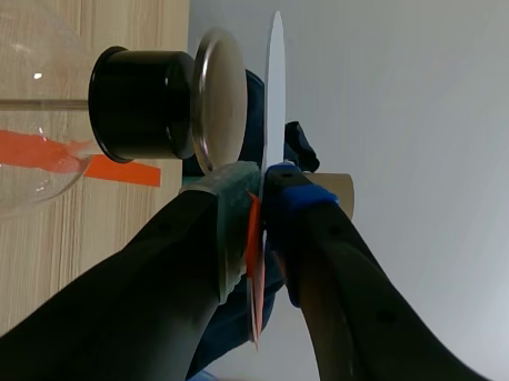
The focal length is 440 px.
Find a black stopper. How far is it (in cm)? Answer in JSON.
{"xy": [139, 88], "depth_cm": 13.2}
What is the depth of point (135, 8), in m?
0.398
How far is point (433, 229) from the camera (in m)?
1.276
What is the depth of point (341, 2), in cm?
97.0
